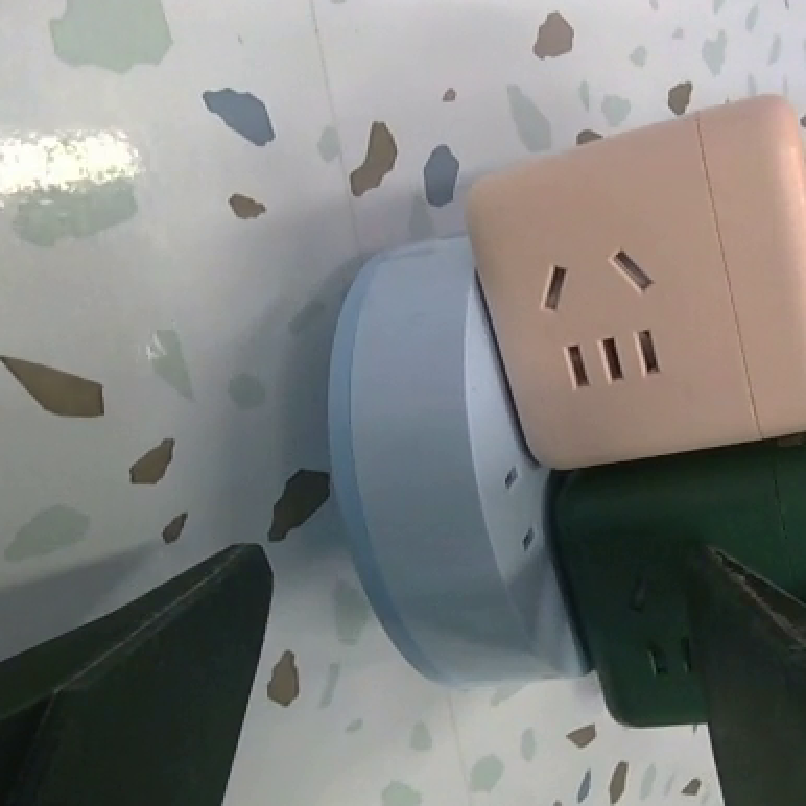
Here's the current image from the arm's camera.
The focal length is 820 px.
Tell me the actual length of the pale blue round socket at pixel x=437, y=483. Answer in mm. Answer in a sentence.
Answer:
The estimate for the length of the pale blue round socket at pixel x=437, y=483 is 85 millimeters.
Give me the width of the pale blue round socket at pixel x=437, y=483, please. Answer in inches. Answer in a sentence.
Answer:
The pale blue round socket at pixel x=437, y=483 is approximately 1.4 inches in width.
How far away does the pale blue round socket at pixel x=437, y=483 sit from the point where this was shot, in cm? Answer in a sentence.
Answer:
The distance from the camera to the pale blue round socket at pixel x=437, y=483 is 13.8 centimeters.
